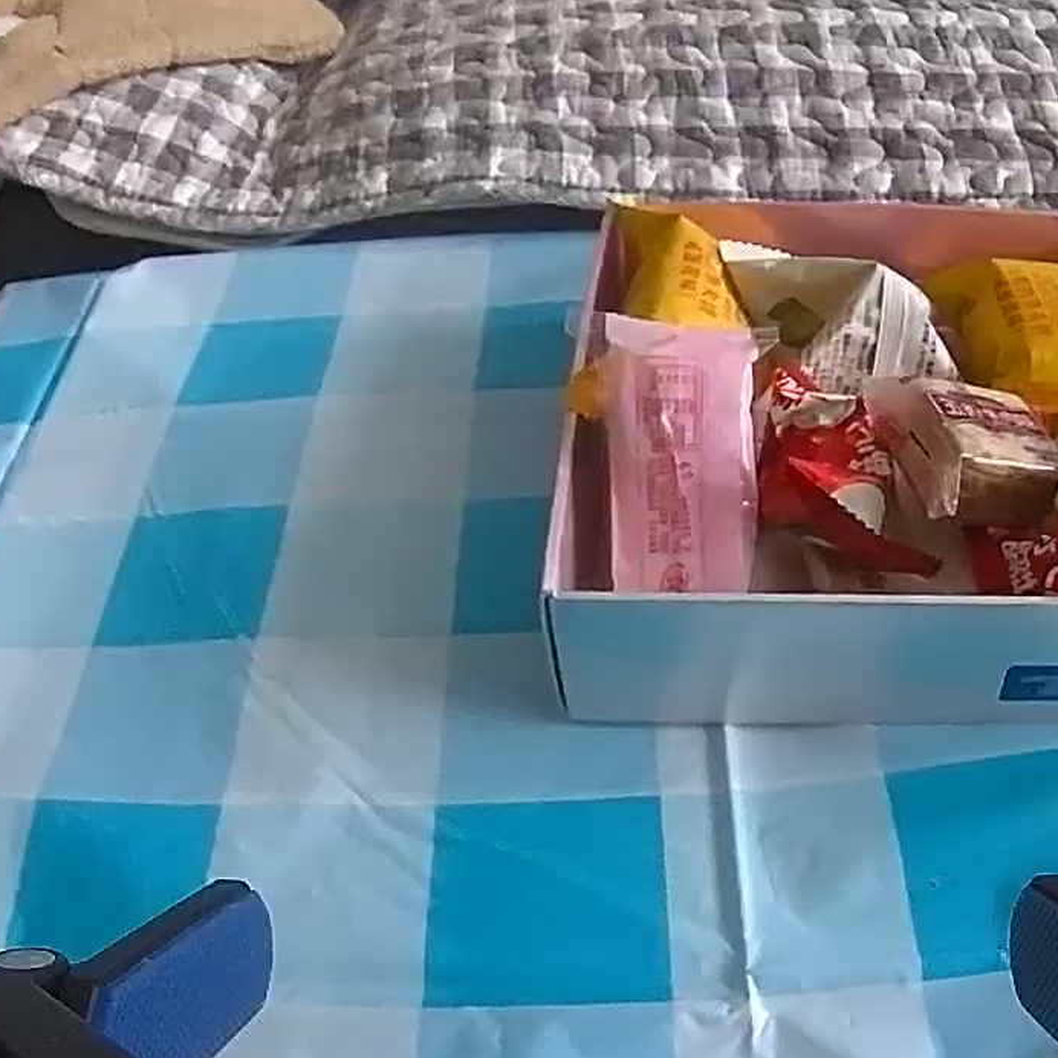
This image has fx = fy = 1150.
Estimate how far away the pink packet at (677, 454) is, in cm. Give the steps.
Physical span ≈ 3.8 cm
Endpoints: (606, 454), (756, 454)
Apparent span = 756 - 606 = 150 px
Distance from the camera = focal length * physical span / apparent span = 1150 * 3.8 / 150 = 29.1 cm
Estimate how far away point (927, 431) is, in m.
0.27
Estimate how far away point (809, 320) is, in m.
0.34
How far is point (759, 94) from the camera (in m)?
0.46
